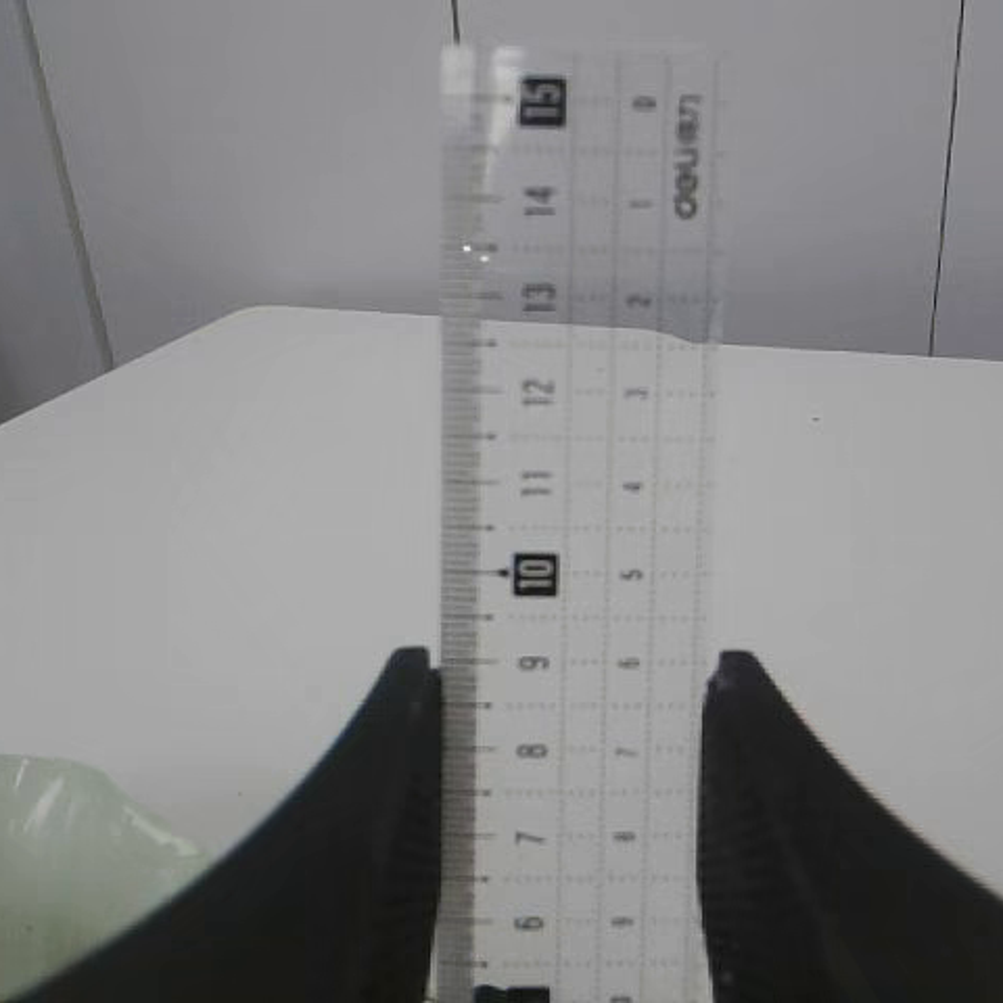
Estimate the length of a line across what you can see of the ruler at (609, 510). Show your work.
Physical size ≈ 2.8 cm
Edges: (441, 509), (707, 511)
Apparent size = √((707 − 441)² + (511 − 509)²) = 266 px
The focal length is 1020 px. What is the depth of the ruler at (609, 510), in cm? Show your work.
Distance = focal length × physical size ÷ apparent size = 1020 × 2.8 ÷ 266 = 10.7 cm
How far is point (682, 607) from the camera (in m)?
0.111
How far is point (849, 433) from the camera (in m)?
0.643
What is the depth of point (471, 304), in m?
0.105
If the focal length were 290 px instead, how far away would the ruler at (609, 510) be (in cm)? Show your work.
Distance = focal length × physical size ÷ apparent size = 290 × 2.8 ÷ 266 = 3.1 cm
